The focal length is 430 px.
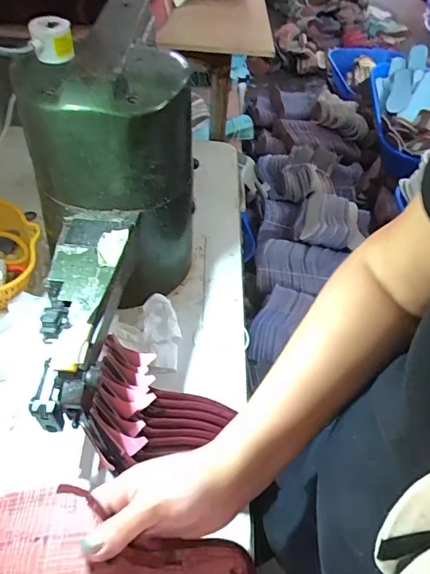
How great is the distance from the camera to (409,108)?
1703mm

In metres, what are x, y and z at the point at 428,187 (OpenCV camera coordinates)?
(0.141, -0.066, 0.281)

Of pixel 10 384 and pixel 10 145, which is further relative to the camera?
pixel 10 145

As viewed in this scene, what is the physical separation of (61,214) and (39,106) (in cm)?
13.4

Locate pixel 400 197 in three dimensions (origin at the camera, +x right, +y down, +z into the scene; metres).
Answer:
(0.564, -0.272, 1.291)

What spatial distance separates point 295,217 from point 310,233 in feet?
0.540

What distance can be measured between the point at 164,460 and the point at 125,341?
0.272 metres

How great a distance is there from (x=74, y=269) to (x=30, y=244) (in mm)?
202

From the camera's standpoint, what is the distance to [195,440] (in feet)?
1.556

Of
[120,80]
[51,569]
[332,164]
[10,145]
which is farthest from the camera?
[332,164]

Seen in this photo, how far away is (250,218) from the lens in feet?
5.597

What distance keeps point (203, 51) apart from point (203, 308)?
0.534 meters

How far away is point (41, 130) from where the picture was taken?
0.466 metres

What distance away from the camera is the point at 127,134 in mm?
459

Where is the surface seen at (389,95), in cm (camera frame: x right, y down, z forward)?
(70.5, -77.5, 172.0)

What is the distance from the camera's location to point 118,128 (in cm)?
45.1

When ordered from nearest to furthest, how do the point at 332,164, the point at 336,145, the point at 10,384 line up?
the point at 10,384
the point at 332,164
the point at 336,145

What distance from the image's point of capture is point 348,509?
10.93 inches

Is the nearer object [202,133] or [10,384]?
[10,384]

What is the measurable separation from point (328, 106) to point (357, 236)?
30.19 inches

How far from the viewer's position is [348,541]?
0.888 feet

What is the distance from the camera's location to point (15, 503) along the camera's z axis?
0.342 metres

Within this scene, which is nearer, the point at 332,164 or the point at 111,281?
the point at 111,281
